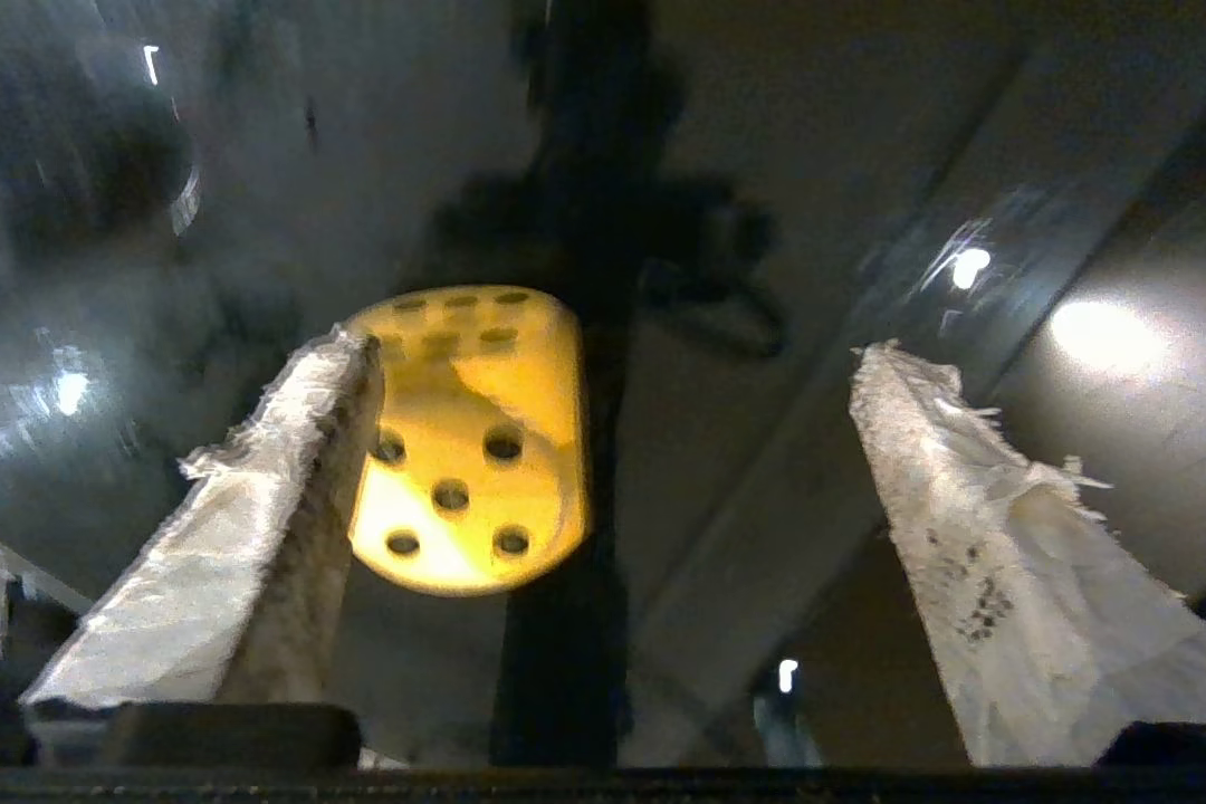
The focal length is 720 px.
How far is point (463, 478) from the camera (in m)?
0.147
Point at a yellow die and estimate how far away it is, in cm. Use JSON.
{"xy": [470, 441], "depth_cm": 14.7}
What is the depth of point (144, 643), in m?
0.075
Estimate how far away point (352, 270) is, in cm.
17.6
